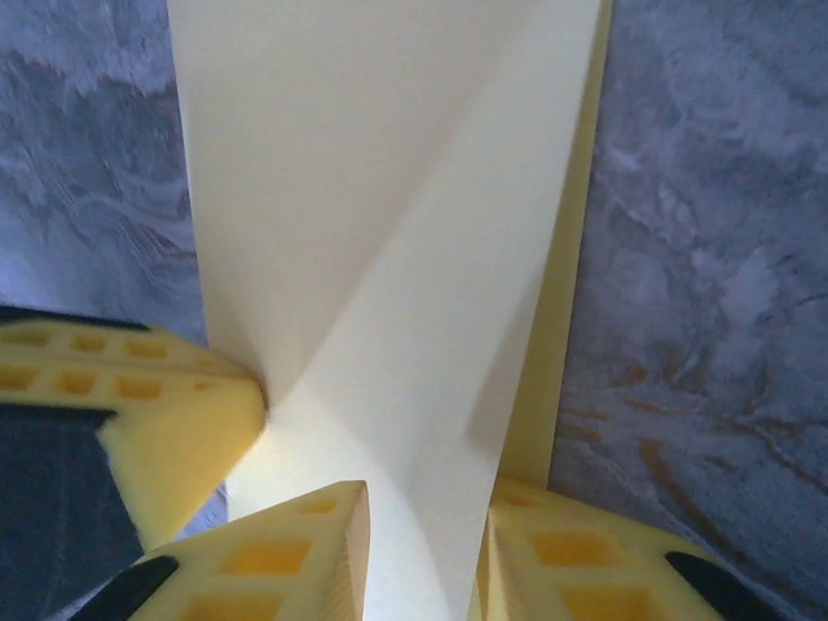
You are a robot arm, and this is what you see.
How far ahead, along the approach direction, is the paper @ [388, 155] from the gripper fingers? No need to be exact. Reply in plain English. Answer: About 3 centimeters along the axis.
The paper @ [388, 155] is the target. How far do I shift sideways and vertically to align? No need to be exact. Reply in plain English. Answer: Jog 1 centimeter left and 6 centimeters up.
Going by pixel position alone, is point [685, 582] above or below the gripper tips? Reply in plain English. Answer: In the frame, point [685, 582] is below the gripper tips.
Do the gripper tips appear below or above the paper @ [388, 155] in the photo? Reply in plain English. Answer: In the photo, the gripper tips are below the paper @ [388, 155].
